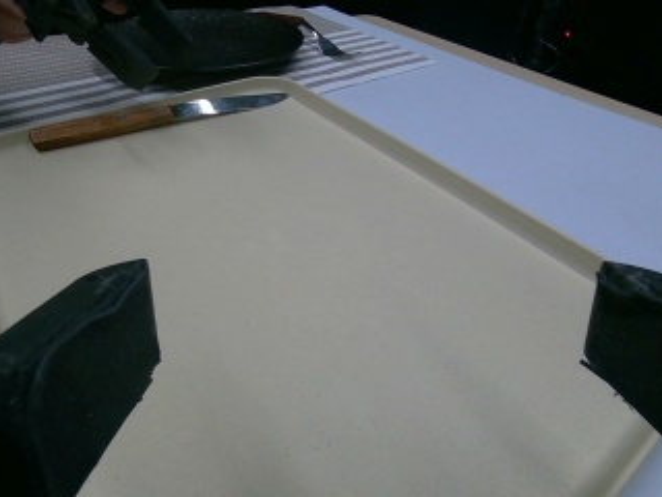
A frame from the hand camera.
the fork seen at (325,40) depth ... 54.0 centimeters
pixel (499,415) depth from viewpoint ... 18.0 centimeters
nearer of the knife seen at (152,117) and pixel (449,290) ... pixel (449,290)
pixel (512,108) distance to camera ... 41.2 centimeters
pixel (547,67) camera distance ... 163.0 centimeters
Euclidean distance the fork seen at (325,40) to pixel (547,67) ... 141.1 centimeters
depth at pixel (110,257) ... 24.0 centimeters
